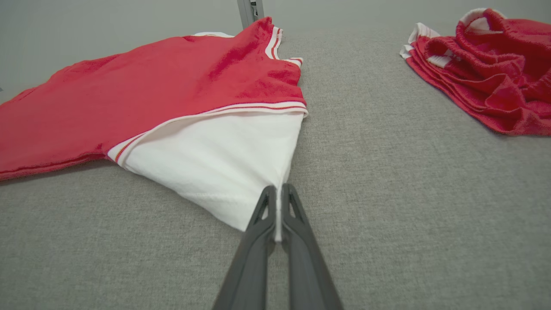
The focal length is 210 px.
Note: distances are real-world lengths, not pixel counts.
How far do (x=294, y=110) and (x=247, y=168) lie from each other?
2.71 inches

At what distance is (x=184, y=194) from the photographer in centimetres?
13.9

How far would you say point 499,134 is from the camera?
6.03 inches

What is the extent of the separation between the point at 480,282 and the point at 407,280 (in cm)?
3.6

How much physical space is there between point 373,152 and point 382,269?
79 mm

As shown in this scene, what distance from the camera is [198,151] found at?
153 millimetres

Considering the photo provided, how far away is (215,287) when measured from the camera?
0.371 ft

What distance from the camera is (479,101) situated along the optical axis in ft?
0.547

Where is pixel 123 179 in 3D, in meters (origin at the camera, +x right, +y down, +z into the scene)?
(-0.116, 0.006, 0.161)

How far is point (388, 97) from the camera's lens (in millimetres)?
190

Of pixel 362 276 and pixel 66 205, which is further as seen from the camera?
pixel 66 205

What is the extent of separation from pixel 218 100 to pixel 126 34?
685 mm

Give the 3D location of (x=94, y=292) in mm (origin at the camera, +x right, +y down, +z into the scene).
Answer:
(-104, 70, 118)

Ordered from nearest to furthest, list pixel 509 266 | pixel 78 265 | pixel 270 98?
pixel 509 266 → pixel 78 265 → pixel 270 98

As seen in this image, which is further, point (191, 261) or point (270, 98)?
point (270, 98)

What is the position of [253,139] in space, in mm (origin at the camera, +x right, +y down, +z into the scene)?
(-16, -24, 156)

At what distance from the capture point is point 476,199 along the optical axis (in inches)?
4.95

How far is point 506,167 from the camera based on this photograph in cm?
13.7

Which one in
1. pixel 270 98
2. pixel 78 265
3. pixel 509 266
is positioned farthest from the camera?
pixel 270 98

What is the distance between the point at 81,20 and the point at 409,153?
2.967ft

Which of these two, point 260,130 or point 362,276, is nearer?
point 362,276

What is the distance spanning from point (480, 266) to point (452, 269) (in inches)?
0.60

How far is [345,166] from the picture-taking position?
0.484 ft
